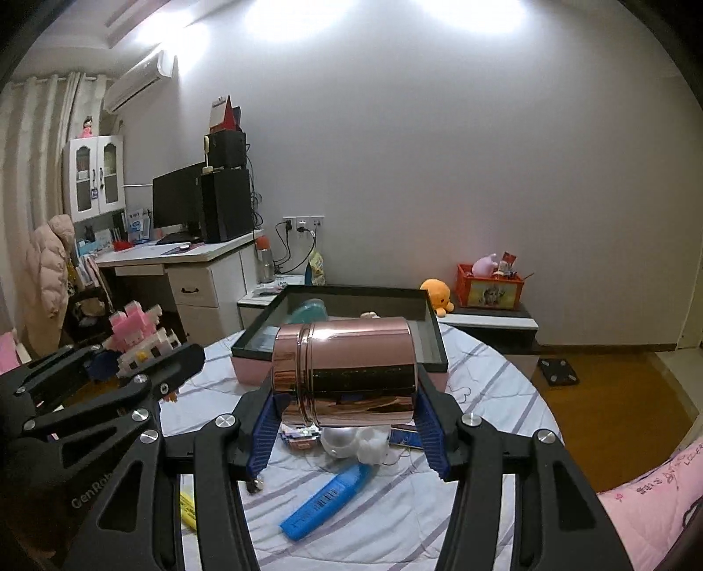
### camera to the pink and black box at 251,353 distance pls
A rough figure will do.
Estimated at 330 mm.

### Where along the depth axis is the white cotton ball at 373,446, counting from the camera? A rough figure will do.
It's roughly 215 mm from the lens.

